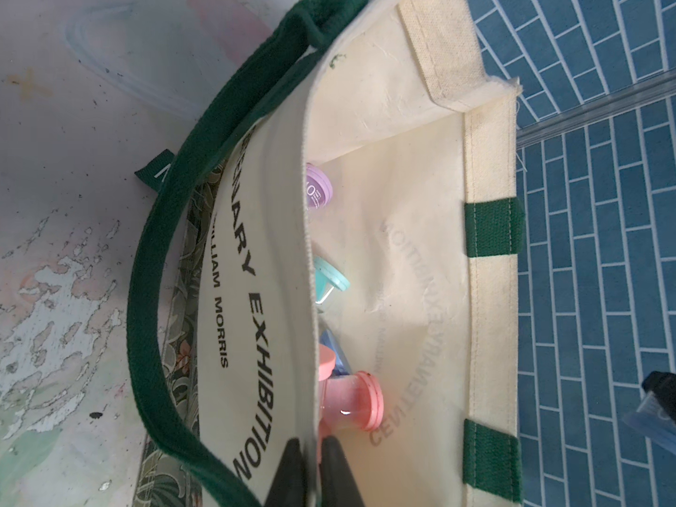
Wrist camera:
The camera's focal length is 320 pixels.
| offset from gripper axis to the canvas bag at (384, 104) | right by 4.2cm, then up by 7.5cm |
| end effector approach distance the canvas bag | 16.0cm |
